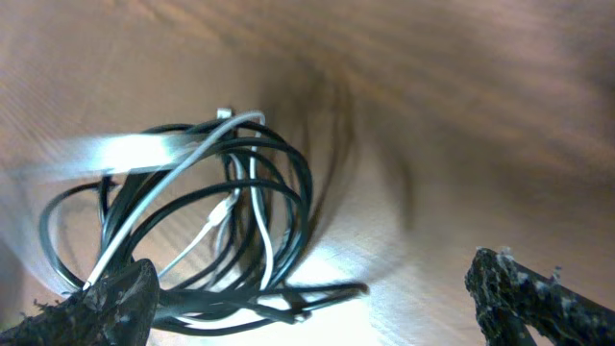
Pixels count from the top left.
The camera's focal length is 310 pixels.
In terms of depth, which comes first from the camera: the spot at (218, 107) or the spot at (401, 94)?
The spot at (401, 94), by the look of it.
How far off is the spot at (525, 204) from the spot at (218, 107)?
That's roughly 0.234 m.
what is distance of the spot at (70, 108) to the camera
It's about 0.335 m away.
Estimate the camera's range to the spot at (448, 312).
Looks like 0.186 m.
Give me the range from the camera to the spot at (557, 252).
About 0.173 m from the camera.
